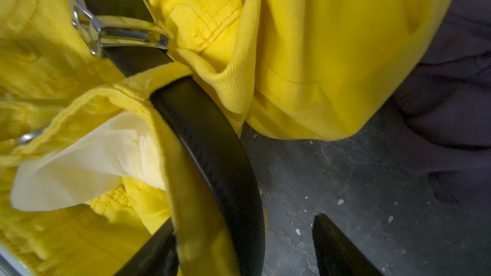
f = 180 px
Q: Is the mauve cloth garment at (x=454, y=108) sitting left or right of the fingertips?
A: Right.
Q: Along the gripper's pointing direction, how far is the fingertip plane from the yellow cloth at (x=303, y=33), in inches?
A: Approx. 2 inches.
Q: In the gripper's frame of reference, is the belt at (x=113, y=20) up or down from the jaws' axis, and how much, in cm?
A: Up by 9 centimeters.
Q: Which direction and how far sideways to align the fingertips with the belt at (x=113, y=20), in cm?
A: Left by 7 centimeters.
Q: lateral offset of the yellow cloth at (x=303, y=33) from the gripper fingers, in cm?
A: Right by 3 centimeters.
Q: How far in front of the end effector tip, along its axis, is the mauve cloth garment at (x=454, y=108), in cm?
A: Approx. 4 centimeters.
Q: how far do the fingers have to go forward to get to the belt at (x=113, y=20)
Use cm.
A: Approx. 4 centimeters.
